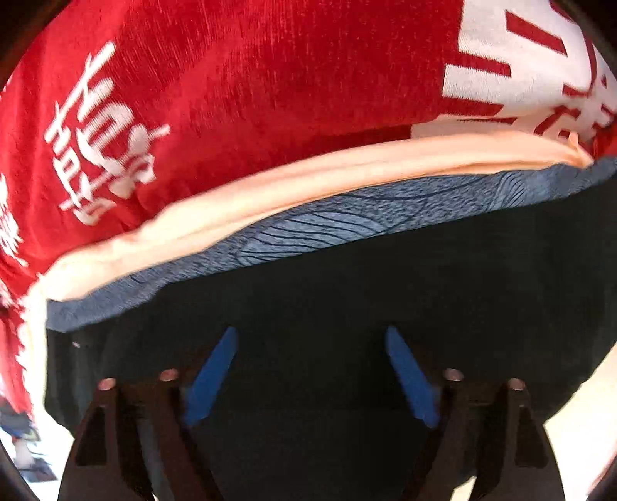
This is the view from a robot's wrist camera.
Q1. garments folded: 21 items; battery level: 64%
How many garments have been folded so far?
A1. 21 items

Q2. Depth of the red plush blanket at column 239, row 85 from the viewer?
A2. I'd estimate 11.0 cm.

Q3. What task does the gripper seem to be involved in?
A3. Handling or folding dark clothing

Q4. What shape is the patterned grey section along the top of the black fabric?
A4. A long, slightly curved strip

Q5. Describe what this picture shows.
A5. A gripper with two blue-tipped fingers is over a black garment with a patterned grey band, with peach fabric and a red cloth with white lettering behind it.

